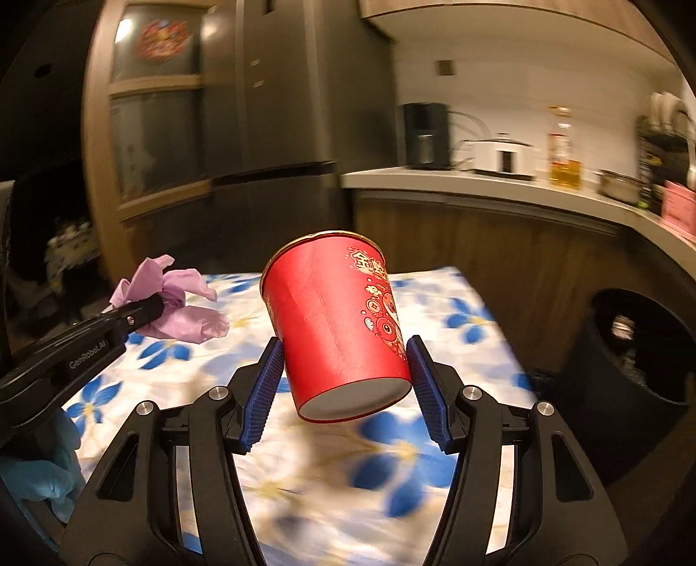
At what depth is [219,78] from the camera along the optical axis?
2.727 feet

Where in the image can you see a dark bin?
[635, 348]

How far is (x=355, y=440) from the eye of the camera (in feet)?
0.61

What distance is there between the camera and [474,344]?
295 mm

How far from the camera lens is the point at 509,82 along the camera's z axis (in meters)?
0.80

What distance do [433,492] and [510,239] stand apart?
732 millimetres

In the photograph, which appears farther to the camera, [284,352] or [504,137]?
[504,137]

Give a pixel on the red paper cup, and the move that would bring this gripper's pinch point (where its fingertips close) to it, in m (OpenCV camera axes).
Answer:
(337, 322), offset (-0.004, -0.018, -0.023)

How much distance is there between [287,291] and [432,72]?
4.639 feet

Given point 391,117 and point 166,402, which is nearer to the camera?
point 166,402

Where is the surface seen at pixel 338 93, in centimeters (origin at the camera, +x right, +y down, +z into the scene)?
(-2.3, -62.9, 74.9)

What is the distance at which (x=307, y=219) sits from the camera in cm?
88.4

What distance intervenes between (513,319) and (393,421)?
75.7 centimetres

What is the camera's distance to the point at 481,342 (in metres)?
0.30

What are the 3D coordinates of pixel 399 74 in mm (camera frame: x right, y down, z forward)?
(286, -1055, 1059)

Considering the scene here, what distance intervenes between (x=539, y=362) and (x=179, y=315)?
1.06 m

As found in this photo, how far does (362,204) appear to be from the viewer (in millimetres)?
901

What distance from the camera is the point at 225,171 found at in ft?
3.37

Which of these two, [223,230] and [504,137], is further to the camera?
[223,230]
